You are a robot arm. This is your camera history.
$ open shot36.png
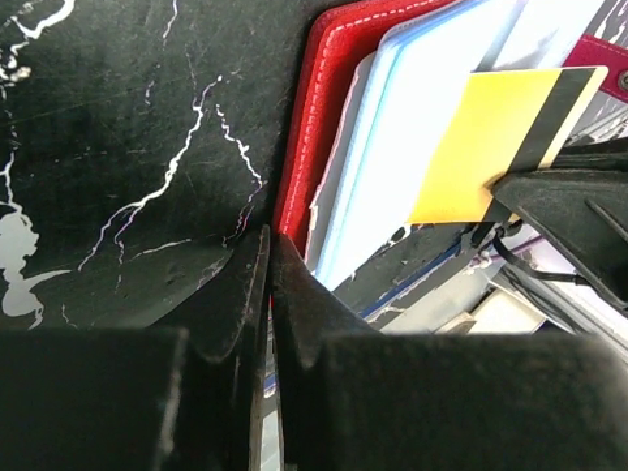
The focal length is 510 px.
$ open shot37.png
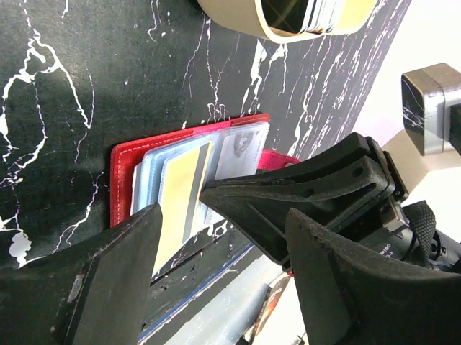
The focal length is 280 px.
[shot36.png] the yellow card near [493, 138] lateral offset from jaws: 83 millimeters to the right
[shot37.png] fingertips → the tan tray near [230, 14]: 94 millimeters
